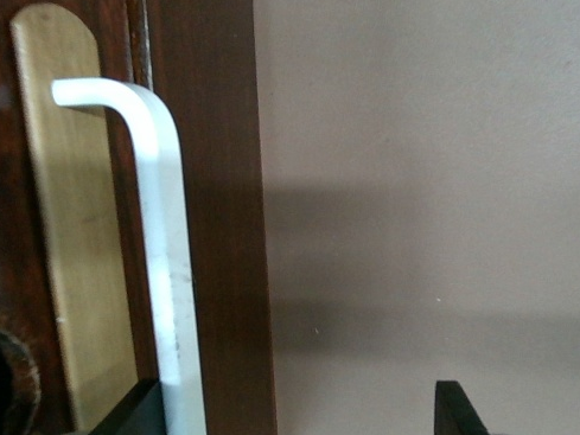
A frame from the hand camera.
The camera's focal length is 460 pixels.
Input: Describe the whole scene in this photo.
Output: A pale, bent handle stands in front of a brass-coloured plate on dark reddish-brown wood at the left. A plain beige-grey surface with soft shadows fills the right side. Dark gripper fingers show at the bottom edge.
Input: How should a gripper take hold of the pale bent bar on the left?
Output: Grasp its long straight section firmly
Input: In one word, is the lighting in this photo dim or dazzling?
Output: Dim
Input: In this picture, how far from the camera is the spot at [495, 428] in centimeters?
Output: roughly 26.7 cm
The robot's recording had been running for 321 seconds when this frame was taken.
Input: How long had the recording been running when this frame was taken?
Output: 321 seconds
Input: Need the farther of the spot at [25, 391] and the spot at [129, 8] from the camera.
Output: the spot at [129, 8]
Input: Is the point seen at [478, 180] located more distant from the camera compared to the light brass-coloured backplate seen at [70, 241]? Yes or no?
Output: yes
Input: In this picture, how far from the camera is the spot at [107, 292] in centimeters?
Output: roughly 15.3 cm
